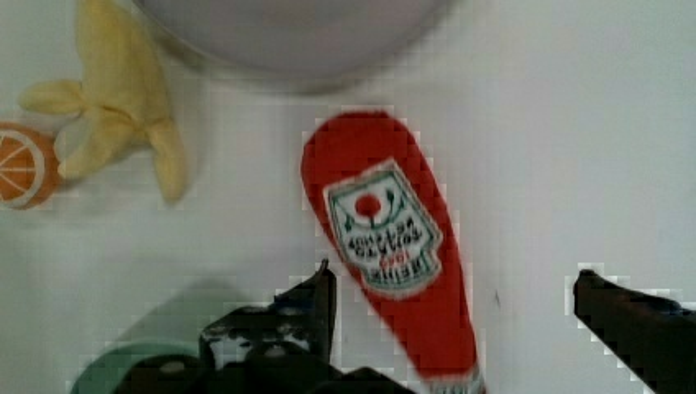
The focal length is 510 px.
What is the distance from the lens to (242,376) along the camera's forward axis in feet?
0.328

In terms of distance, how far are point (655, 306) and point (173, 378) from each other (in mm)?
117

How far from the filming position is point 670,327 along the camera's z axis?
12.1 centimetres

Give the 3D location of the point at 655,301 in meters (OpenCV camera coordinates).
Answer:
(0.078, 0.029, 0.133)

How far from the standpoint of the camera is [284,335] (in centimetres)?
10.9

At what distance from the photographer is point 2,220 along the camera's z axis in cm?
30.2

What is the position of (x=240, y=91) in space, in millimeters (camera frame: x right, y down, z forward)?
(-72, -62, 315)

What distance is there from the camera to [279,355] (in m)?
0.099

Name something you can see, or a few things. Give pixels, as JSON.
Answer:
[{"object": "Ketchup", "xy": [391, 263]}]

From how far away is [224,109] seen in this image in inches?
12.37

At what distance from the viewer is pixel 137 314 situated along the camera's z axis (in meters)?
0.300

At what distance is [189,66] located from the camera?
31.6 centimetres

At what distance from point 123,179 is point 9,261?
0.081 metres
